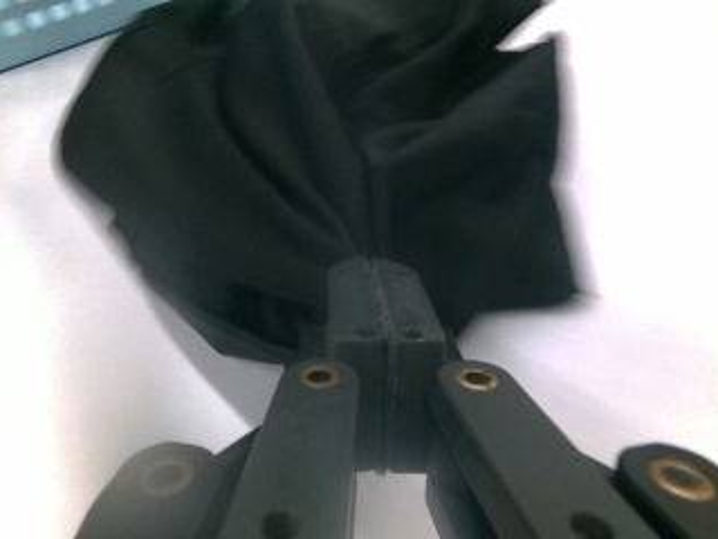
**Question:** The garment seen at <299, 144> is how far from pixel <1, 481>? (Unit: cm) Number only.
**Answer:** 14

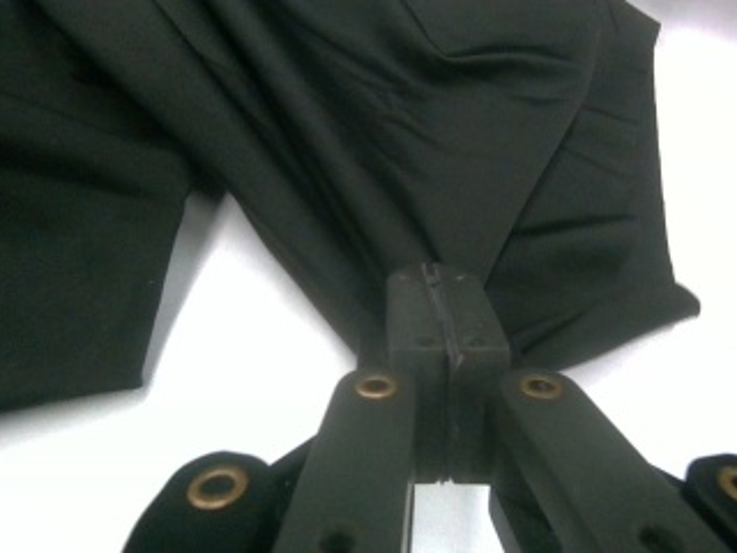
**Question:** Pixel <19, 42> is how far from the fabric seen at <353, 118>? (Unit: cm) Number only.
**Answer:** 10

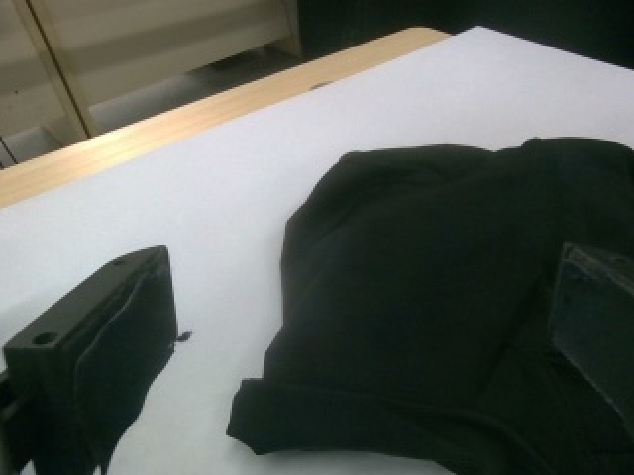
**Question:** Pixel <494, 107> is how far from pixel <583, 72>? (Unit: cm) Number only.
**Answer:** 14

